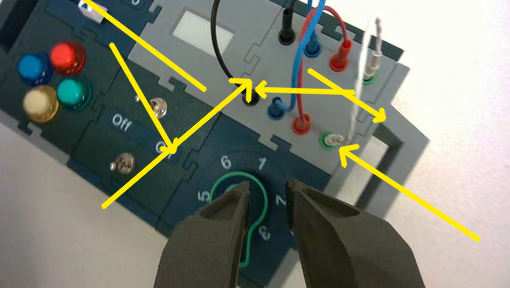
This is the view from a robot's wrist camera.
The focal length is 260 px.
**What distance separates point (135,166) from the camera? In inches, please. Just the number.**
8.7

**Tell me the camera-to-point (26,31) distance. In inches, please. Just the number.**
9.7

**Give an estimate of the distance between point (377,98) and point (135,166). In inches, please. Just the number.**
8.1

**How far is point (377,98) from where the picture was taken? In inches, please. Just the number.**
7.8

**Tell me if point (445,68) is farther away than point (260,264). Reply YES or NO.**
YES.

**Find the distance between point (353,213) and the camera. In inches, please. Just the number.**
3.6

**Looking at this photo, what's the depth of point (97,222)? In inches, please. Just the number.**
11.1

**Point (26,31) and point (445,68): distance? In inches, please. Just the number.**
16.5

